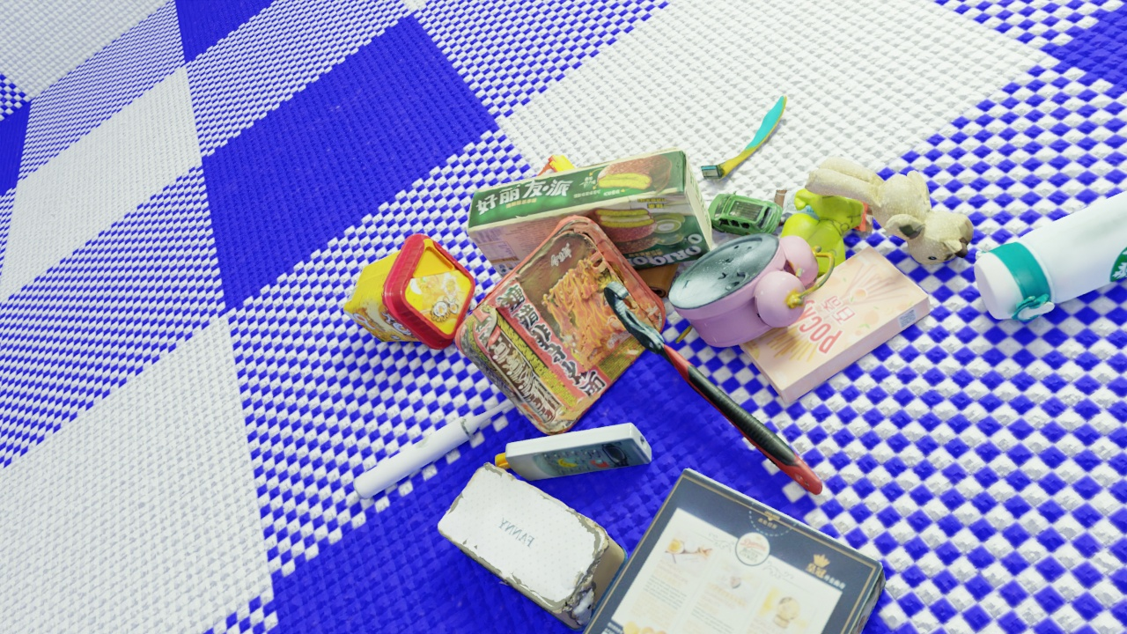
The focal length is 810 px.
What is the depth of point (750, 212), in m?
0.845
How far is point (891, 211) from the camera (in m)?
0.720
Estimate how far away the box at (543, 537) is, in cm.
74.2
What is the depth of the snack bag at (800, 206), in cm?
83.6
